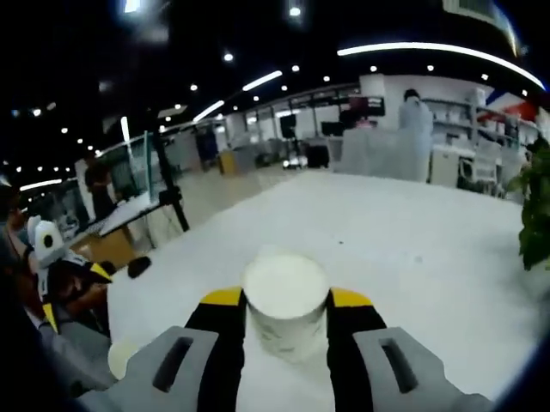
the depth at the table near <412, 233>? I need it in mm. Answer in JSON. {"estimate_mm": 395}
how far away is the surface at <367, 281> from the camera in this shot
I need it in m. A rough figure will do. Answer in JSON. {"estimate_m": 0.30}
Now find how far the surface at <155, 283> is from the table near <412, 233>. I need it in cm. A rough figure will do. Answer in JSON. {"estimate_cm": 69}
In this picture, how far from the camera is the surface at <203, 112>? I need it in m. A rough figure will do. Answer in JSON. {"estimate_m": 4.68}
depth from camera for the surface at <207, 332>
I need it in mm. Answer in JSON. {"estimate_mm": 58}
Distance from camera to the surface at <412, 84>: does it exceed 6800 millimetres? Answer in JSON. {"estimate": false}
